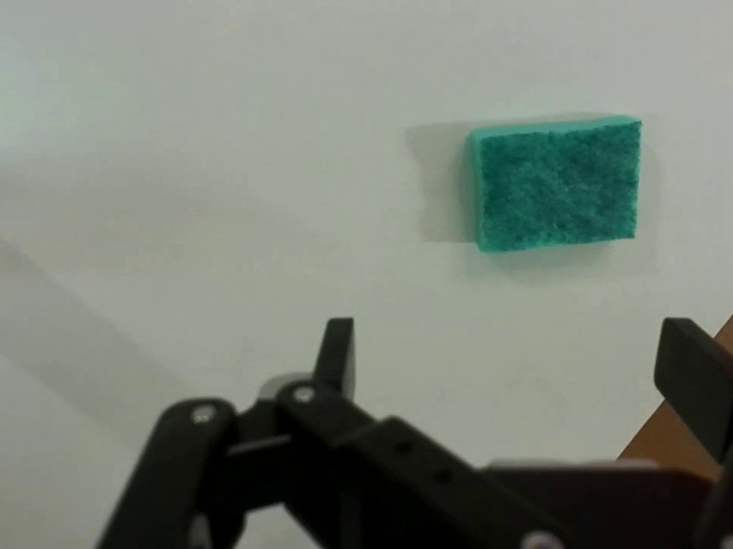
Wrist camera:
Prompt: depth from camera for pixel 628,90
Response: About 271 mm.

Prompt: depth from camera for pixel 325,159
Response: About 276 mm.

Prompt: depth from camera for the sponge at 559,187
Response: About 271 mm.

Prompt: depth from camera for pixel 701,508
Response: About 81 mm.

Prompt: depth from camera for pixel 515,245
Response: About 279 mm.

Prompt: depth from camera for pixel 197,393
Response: About 323 mm.

